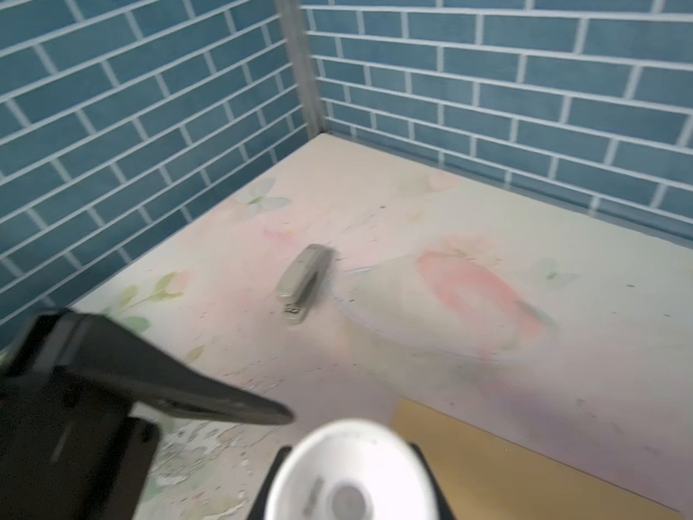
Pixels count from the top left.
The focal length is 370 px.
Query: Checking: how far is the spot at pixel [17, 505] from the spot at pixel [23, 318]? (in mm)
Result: ~611 millimetres
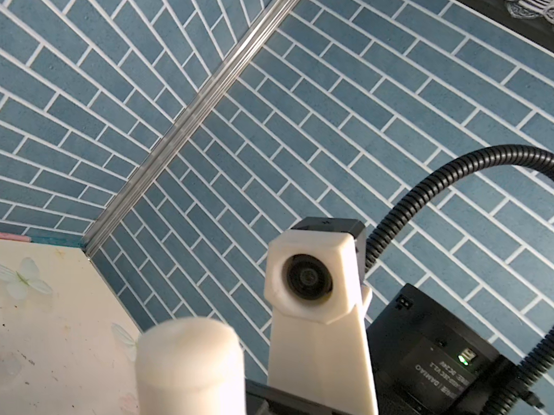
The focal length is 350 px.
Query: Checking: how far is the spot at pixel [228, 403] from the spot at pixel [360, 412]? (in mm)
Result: ~115 millimetres
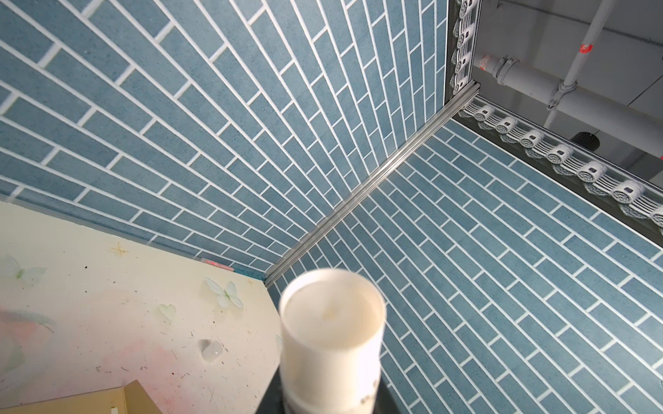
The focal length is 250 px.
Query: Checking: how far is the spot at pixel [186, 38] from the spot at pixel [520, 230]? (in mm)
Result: ~824 millimetres
